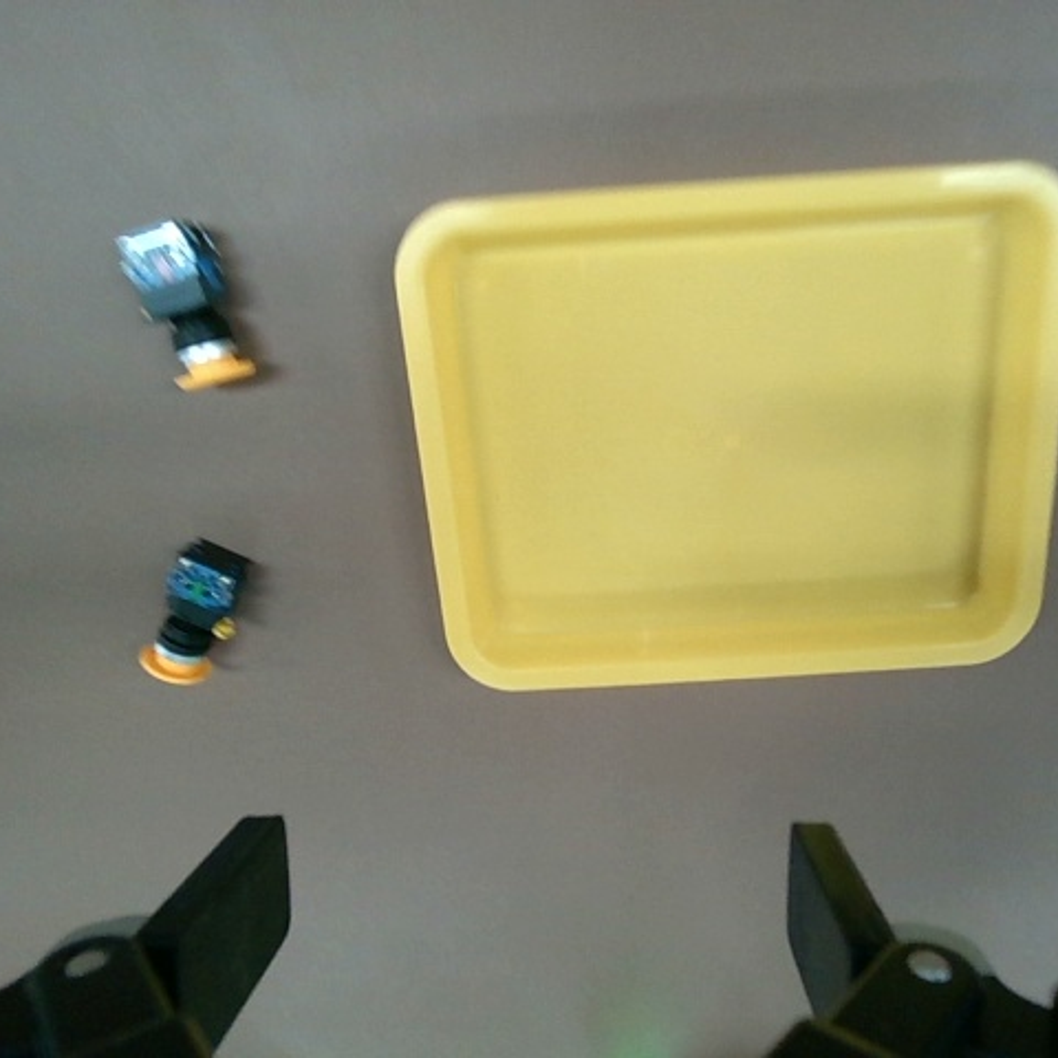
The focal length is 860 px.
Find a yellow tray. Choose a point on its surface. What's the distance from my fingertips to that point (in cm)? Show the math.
Where the fingertips would meet: at (548, 843), depth ~ 16.4 cm
Yellow tray: at (739, 424), depth ~ 46.5 cm
Forward = object depth - fingertip depth = 46.5 - 16.4 = 30.1 cm
Right of the fingertips ~ 8.4 cm
Down from the fingertips ~ -11.9 cm
Total distance = sqrt(forward**2 + right**2 + down**2) = sqrt(30.1**2 + 8.4**2 + (-11.9)**2) = 33.4 cm
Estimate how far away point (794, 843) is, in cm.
14.0
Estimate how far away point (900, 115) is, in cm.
41.6
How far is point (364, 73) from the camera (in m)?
0.413
